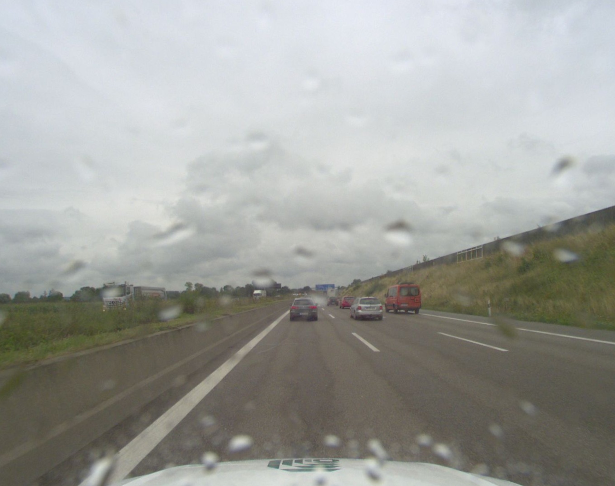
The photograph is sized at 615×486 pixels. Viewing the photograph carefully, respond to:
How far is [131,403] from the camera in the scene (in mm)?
5485

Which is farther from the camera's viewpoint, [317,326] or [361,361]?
[317,326]

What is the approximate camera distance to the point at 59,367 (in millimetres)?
4187

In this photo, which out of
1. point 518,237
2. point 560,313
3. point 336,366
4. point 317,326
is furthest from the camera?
point 518,237

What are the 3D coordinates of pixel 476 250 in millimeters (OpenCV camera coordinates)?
(24809, 1442, 65302)

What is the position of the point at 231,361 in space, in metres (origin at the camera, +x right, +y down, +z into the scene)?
(-1.81, 2.78, 10.06)

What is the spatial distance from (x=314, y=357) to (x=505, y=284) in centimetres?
3642

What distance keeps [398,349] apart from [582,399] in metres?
6.23

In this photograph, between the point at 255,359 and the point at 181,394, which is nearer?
the point at 181,394

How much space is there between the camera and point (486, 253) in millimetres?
61968

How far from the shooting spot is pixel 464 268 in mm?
63605

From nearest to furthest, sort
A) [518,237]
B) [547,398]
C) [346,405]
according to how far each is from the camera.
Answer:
[346,405], [547,398], [518,237]

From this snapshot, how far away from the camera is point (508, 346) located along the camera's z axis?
12702 millimetres

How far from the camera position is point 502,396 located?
6.40 m

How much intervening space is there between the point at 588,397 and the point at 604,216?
38.1 metres

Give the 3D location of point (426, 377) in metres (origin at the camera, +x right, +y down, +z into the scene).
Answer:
(2.19, 2.45, 7.86)

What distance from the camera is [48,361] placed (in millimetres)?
4153

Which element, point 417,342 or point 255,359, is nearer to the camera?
point 255,359

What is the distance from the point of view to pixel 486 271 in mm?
50964

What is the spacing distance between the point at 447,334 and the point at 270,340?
266 inches

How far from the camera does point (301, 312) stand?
81.9 feet

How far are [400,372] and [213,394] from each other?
12.2 ft

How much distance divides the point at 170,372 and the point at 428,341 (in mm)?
9483
